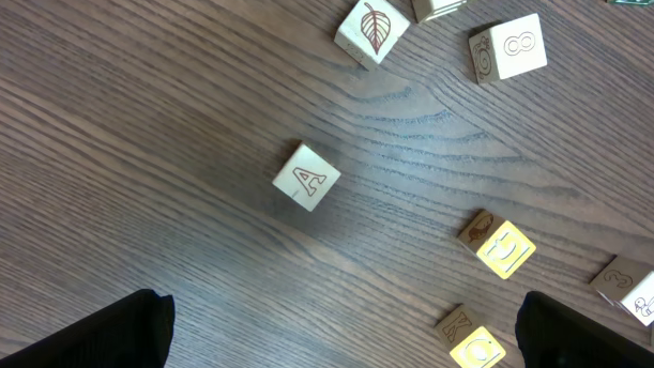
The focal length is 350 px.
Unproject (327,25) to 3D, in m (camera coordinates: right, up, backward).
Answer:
(0.000, 0.101, -0.222)

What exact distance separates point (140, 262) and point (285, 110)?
14.6cm

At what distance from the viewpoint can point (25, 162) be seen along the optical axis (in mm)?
227

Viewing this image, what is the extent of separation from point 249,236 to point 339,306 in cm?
8.3

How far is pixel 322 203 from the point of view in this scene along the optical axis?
24.1 centimetres

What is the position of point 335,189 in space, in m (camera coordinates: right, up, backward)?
(0.006, -0.004, -0.240)

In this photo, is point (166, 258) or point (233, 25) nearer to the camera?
point (233, 25)

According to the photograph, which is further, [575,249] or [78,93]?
[575,249]

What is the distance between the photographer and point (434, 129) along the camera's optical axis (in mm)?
236

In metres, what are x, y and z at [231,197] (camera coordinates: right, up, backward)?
(-0.065, -0.009, -0.237)

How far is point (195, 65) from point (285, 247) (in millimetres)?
134

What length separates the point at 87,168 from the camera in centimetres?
23.0

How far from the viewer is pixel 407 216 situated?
0.24m

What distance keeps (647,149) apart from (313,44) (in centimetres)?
25.0

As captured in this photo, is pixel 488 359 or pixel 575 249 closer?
pixel 488 359

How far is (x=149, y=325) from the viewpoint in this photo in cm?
8.6

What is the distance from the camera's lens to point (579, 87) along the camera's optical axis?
23.6 centimetres

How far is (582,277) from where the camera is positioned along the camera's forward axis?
10.24 inches

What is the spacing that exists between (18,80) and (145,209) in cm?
10.8

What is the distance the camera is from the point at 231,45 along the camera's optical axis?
8.71 inches

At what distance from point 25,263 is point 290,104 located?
0.21 meters
